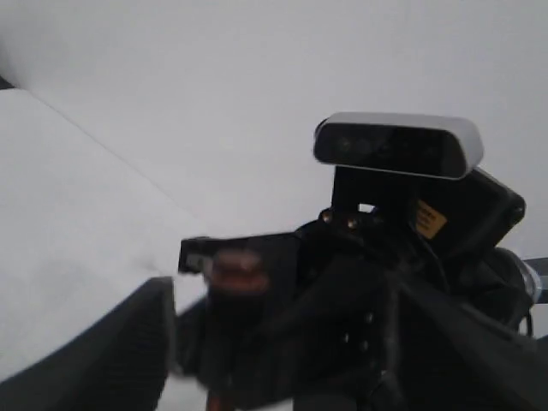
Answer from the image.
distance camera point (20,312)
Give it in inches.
14.4 inches
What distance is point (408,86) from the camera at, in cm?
51.4 centimetres
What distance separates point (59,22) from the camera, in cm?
60.4 centimetres
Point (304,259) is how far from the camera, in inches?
7.6 inches
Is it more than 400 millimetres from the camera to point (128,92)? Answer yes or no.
yes
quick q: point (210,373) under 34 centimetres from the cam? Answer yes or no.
yes
